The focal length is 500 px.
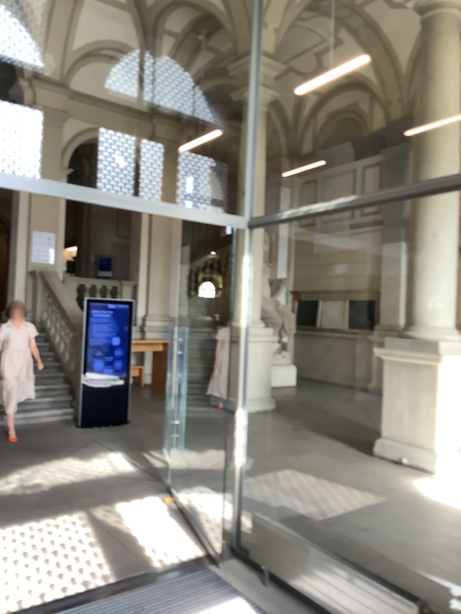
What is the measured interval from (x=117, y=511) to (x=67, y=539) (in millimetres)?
571

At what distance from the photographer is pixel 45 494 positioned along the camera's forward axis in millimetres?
4305

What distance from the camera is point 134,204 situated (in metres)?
3.18

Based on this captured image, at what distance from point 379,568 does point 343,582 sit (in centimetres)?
99

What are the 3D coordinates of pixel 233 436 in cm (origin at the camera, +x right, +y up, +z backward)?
(2, -97, -357)

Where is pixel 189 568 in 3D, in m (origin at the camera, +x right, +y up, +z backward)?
(-0.26, -1.73, -3.23)

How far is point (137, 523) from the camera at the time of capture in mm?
3832

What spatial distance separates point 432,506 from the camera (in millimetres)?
4410

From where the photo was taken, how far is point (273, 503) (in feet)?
14.4

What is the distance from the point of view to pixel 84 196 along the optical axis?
289 cm

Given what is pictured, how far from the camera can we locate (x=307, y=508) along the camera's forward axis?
14.1 feet

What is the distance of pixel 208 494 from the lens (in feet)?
14.8

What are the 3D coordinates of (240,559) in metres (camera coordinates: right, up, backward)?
(0.07, -1.75, -3.39)

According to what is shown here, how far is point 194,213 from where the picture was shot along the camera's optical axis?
341cm
